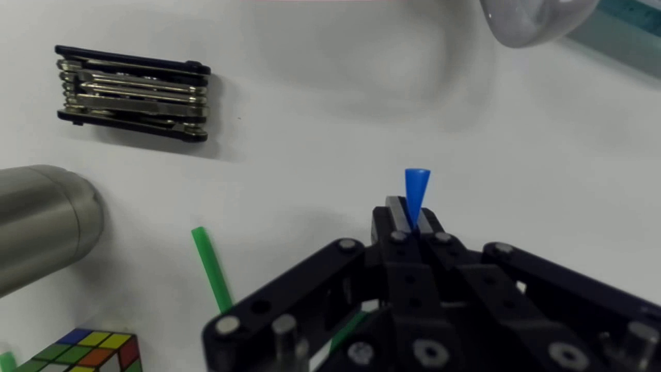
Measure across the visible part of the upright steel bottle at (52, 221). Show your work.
True span: about 6.7 cm
Edges: (52, 166), (52, 273)
Span in the image = 273 - 166 = 107 px
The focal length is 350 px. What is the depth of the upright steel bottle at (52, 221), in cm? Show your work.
Distance = focal length * true span / span in the image = 350 * 6.7 / 107 = 21.9 cm
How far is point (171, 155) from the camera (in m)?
0.230
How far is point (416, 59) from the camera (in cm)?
19.3
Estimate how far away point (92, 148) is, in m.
0.238
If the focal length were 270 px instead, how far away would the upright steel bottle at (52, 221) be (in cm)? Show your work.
Distance = focal length * true span / span in the image = 270 * 6.7 / 107 = 16.9 cm
